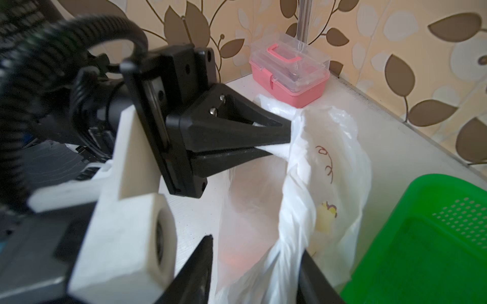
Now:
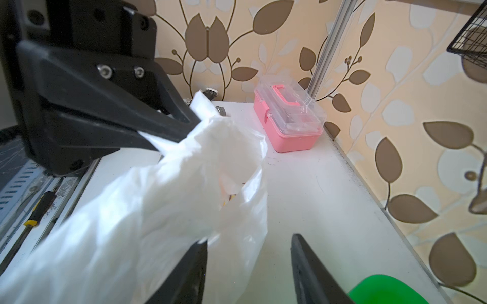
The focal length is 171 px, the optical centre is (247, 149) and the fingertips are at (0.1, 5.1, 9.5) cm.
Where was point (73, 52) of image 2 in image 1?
[196, 109]
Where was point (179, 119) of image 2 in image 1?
[269, 124]
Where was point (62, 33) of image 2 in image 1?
[172, 97]
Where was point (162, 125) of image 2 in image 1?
[273, 136]
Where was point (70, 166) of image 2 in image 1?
[201, 189]
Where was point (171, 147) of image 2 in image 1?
[285, 149]
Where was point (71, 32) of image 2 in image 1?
[180, 94]
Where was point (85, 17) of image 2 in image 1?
[183, 76]
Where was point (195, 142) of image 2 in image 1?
[303, 140]
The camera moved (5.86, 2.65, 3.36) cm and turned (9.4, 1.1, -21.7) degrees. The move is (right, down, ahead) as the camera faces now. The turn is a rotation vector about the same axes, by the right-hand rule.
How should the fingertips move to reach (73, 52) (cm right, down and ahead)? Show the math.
Match in image 1: (196, 109)
Lens distortion: small
Without the rotation = (196, 109) rotated by (-9.4, -1.1, 21.7) degrees = (207, 121)
Shift in x = 207 - 73 = 134 px
Pixels from centre = 207 - 247 = -40 px
Depth = (focal length * move right - pixels from centre * move ahead) / shift = (171 * 5.86 - (-40) * 3.36) / 134 = (1002.06 - (-134.4)) / 134 = 1136.46 / 134 = 8.5 cm
Right of the camera ~ -8.7 cm
Down from the camera ~ -4.4 cm
From the fingertips = (right, down, depth) - fingertips = (-8.7, -4.4, 8.5) - (0.1, 5.1, 9.5) = (-8.8, -9.5, -1.0) cm
Is that point where the fingertips would close? no
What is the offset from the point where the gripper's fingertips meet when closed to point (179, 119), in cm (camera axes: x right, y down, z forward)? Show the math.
Match in image 1: (269, 124)
Lens distortion: small
Without the rotation = (269, 124) rotated by (-9.4, -1.1, 21.7) degrees = (268, 161)
Shift in x = 268 - 179 = 89 px
Pixels from centre = 268 - 247 = 21 px
Depth = (focal length * move right - pixels from centre * move ahead) / shift = (171 * 5.86 - 21 * 3.36) / 89 = (1002.06 - 70.56) / 89 = 931.5 / 89 = 10.5 cm
Right of the camera = (x - centre x) * depth / focal length = (179 - 247) * 10.5 / 171 = -4.2 cm
Down from the camera = (y - centre y) * depth / focal length = (119 - 149) * 10.5 / 171 = -1.8 cm
From the fingertips = (right, down, depth) - fingertips = (-4.2, -1.8, 10.5) - (0.1, 5.1, 9.5) = (-4.3, -6.9, 1.0) cm
Is that point where the fingertips would close? no
